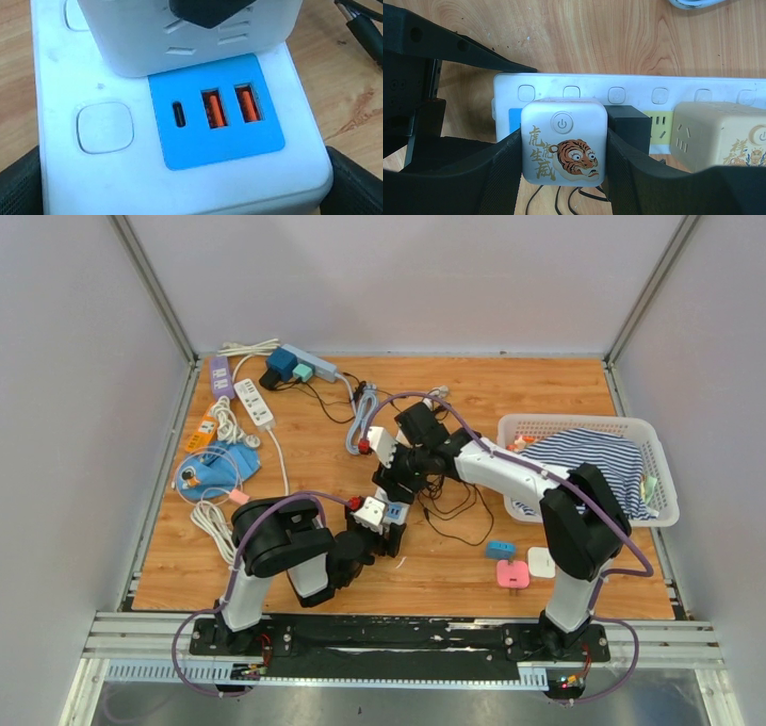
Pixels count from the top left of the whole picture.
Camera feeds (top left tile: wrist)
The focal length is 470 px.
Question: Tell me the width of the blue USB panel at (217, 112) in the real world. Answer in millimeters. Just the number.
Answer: 32

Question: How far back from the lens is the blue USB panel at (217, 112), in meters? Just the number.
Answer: 0.128

